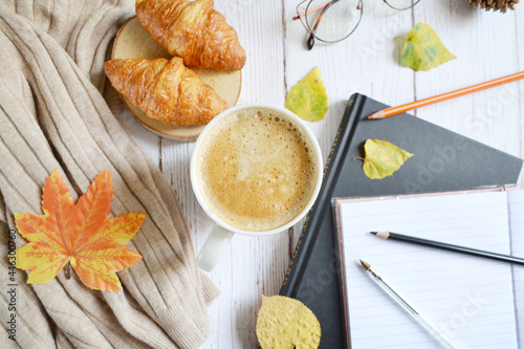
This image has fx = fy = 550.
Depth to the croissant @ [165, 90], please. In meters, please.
0.423
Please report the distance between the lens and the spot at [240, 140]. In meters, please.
0.408
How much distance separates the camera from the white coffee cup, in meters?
0.396
